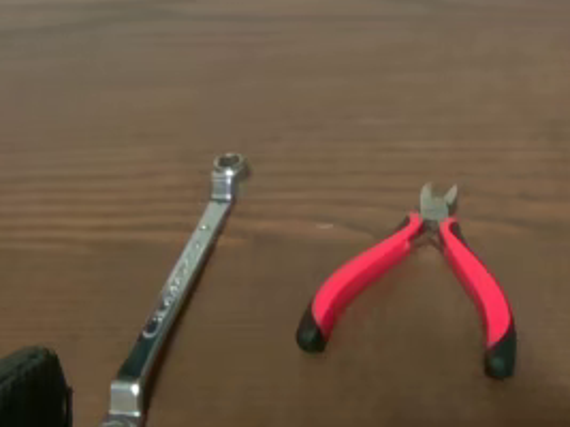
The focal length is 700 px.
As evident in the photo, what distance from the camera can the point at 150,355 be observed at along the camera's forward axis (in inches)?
11.81

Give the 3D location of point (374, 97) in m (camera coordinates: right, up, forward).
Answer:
(0.055, 0.071, 0.415)

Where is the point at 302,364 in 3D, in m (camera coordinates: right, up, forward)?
(0.008, -0.061, 0.291)

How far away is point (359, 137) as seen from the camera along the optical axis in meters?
0.389

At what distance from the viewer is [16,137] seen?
451 mm

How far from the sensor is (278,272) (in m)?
0.329

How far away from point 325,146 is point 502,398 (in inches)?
7.02

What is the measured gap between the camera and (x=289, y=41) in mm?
480

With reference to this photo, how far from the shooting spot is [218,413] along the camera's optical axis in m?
0.284

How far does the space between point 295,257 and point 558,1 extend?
0.284 meters

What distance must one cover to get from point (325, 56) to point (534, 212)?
195mm

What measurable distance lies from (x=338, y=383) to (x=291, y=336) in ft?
0.104

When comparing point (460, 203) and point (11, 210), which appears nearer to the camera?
point (460, 203)

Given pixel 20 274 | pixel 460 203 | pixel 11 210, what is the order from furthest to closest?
pixel 11 210
pixel 20 274
pixel 460 203

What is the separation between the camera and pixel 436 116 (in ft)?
1.281

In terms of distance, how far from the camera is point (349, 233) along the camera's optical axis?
13.31 inches

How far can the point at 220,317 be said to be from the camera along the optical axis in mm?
318

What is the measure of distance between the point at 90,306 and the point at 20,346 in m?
0.032

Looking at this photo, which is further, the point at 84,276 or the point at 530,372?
the point at 84,276

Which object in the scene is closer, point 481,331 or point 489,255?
point 481,331

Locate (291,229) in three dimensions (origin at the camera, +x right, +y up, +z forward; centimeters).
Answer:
(0.4, -0.7, 34.7)

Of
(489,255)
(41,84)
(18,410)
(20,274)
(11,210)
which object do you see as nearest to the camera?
(18,410)

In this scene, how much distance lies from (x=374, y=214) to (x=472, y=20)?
19.8 centimetres
